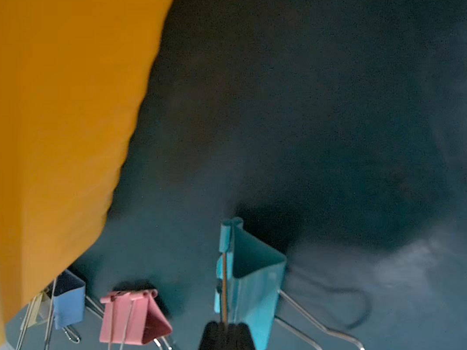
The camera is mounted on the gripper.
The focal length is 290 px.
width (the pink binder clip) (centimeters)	3
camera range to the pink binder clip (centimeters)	18
